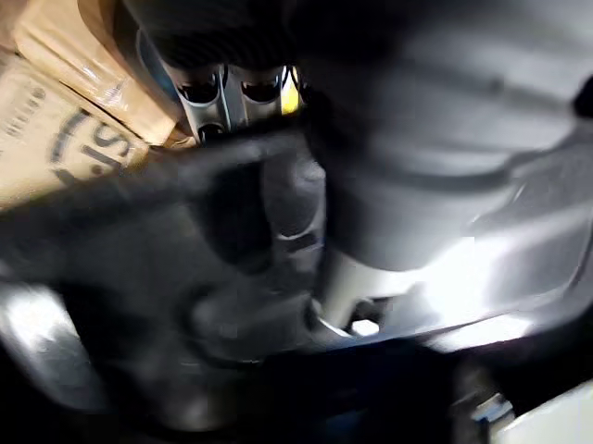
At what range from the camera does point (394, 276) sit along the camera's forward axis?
0.293ft

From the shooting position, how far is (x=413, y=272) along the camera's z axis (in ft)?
0.291

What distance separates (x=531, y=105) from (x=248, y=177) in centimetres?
8.1

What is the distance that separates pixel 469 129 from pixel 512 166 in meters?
0.019

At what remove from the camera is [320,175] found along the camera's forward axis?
0.341ft

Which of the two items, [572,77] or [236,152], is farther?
[236,152]

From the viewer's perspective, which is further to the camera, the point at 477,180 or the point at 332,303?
the point at 332,303

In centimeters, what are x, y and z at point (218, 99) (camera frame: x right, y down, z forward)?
(-4.0, -6.0, 12.9)

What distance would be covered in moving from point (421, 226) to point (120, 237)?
0.115 m

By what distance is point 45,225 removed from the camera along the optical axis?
0.105 m

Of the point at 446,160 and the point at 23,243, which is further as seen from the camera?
the point at 23,243

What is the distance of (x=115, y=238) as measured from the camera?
0.381 feet

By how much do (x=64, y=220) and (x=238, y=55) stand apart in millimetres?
89

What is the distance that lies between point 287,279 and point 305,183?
57 millimetres

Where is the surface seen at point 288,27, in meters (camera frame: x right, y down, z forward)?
(-0.004, -0.047, 0.065)

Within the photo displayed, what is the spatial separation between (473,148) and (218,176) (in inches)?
3.12

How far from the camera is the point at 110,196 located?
10.3 centimetres

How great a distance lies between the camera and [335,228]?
0.281ft

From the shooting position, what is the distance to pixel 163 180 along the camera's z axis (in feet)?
0.337

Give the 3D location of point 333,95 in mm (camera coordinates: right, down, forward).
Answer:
(6, -30, 63)

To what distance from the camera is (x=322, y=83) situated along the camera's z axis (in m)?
0.063
